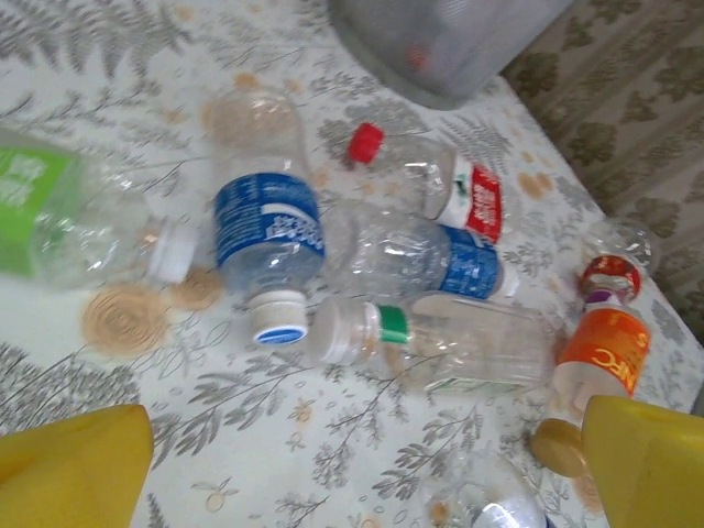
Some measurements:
Query: Determine whether the gripper is lined up with the red-and-white label near [483, 202] to a tolerance of 5 cm.
Result: no
Query: Determine whether the gripper is lined up with the green-labelled bottle near [44, 215] to a tolerance of 5 cm.
Result: no
Query: left or right of the gripper, the orange bottle near [600, 363]?
Result: right
Query: How much farther forward along the gripper's axis is the orange bottle near [600, 363] than the fingertips in cm?
Result: 19.8 cm
Query: How far forward must the end effector still travel before its fingertips draw level with the green-labelled bottle near [44, 215] in cm?
Result: 10.1 cm
Query: how far ahead along the gripper direction is the red-and-white label near [483, 202]
(in cm)
Result: 30.4 cm
